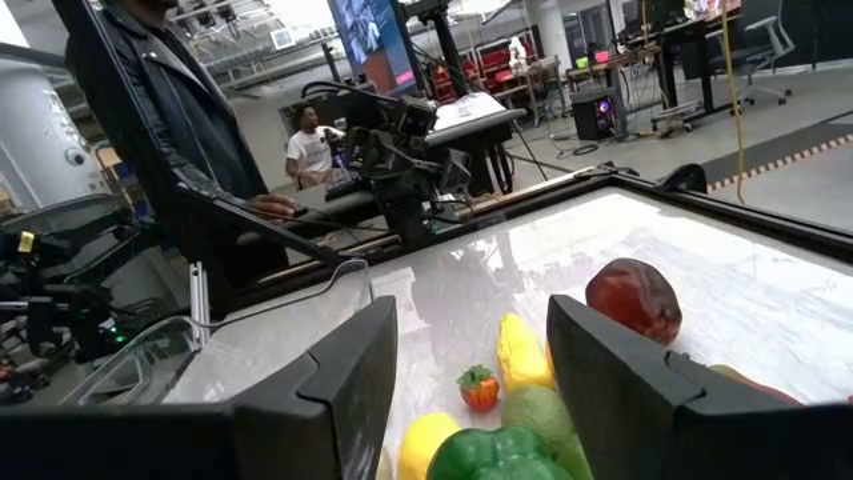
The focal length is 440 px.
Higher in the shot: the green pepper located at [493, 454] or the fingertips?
the fingertips

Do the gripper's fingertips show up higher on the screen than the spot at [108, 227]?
no

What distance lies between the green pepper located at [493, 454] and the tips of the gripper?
5.0 in

